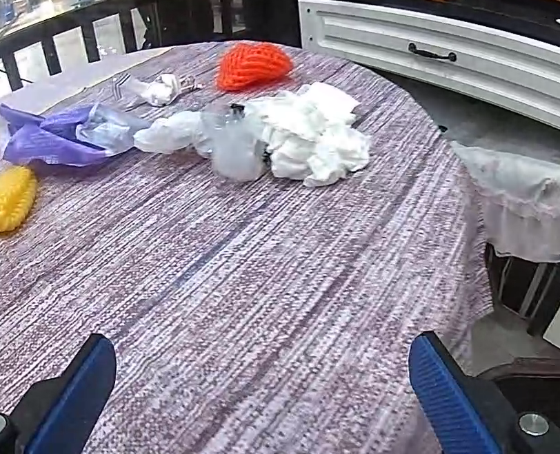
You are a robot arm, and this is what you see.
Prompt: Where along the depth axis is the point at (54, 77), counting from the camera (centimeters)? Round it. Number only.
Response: 65

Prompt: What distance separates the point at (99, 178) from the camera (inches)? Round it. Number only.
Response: 13

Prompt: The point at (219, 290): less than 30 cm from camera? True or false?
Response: true

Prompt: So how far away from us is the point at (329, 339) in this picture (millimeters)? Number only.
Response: 199

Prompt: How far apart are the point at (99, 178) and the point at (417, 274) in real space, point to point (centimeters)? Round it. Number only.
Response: 27

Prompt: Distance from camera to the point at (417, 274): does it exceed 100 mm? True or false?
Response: true

